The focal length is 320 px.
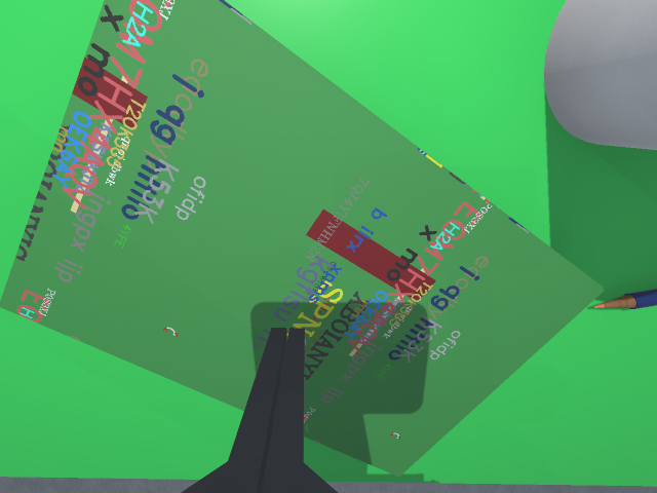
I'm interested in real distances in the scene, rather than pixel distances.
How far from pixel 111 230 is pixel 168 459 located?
0.17 metres

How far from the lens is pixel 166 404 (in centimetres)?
19.0

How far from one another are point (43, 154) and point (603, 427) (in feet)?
1.16

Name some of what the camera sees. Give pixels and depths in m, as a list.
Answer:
- book (276,227): 0.121 m

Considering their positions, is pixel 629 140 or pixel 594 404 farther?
pixel 594 404

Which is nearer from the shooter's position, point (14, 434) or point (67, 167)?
point (67, 167)

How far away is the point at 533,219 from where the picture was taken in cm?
15.4

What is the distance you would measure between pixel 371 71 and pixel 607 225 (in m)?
0.14

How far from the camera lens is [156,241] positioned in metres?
0.12

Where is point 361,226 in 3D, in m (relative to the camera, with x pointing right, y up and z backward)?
(0.013, 0.008, -0.123)

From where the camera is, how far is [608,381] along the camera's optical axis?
7.72 inches

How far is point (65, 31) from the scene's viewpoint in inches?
4.68

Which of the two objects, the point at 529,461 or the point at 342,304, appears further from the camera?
the point at 529,461

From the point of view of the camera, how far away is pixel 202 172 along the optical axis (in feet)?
0.37

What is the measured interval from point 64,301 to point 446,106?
177 mm

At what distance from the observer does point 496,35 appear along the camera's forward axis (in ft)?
0.41

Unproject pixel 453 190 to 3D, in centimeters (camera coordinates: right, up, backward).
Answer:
(4.7, 2.1, -11.9)

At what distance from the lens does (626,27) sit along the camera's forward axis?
0.09m
